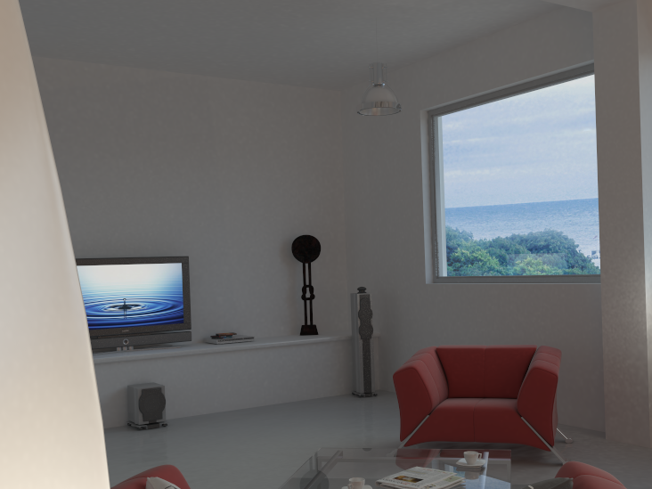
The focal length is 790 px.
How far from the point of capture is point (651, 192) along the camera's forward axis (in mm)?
5749

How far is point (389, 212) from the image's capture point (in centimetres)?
868

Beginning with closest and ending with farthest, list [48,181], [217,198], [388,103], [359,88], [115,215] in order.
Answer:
[48,181] → [388,103] → [115,215] → [217,198] → [359,88]

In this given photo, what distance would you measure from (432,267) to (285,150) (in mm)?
2216

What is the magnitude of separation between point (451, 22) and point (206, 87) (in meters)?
2.92

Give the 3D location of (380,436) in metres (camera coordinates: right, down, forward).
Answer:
(0.45, 1.58, 6.41)

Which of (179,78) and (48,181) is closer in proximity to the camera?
(48,181)

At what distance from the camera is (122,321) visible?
25.5 feet

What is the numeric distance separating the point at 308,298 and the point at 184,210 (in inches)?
66.4

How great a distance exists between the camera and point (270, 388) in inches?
322

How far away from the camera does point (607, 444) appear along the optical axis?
5795 millimetres

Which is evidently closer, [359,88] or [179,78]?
[179,78]

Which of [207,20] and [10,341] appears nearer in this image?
[10,341]

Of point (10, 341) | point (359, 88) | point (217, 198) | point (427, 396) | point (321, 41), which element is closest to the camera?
point (10, 341)

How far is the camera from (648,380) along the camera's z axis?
5656 millimetres

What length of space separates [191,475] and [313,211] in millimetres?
4350

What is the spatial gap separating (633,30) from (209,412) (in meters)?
5.12

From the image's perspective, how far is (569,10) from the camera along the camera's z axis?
6.52m

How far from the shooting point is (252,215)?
882cm

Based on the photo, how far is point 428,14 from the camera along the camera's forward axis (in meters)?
6.69

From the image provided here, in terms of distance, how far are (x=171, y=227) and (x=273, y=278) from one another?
1.30 meters

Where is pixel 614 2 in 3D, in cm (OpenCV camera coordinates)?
(214, -180, 585)

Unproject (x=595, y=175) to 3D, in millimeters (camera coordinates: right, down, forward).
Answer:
(2224, -566, 6456)
